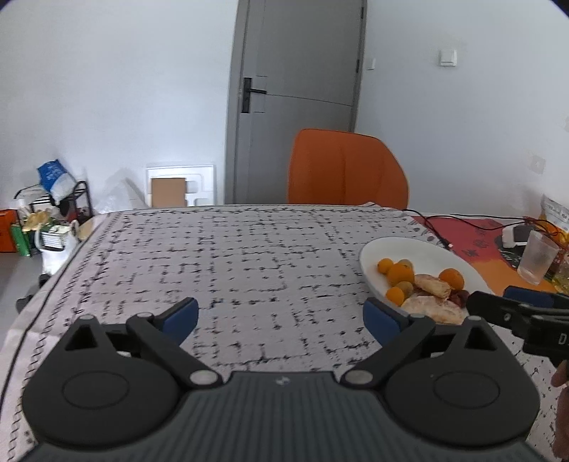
(1) Check: point (x=220, y=126) nearer than 2 meters to camera?
Solution: yes
(2) Check: point (x=154, y=121) nearer than 1 meter to camera?
Solution: no
(3) Check: point (x=207, y=295) nearer than 0.58 meters to camera?
Solution: yes
(4) Check: point (x=213, y=118) nearer than 2 meters to camera?
Solution: yes
(5) Check: point (x=112, y=149) nearer than 3.5 meters to camera?
Solution: yes
(6) Check: point (x=268, y=267) nearer than 0.18 meters to camera?
Solution: no
